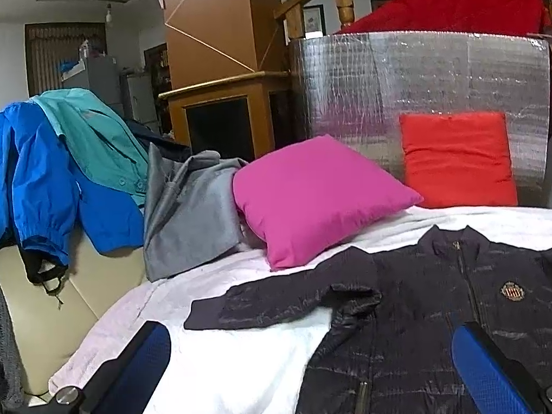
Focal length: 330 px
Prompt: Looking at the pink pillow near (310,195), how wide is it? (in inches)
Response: 14.1 inches

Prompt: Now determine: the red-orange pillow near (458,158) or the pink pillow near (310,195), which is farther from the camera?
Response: the red-orange pillow

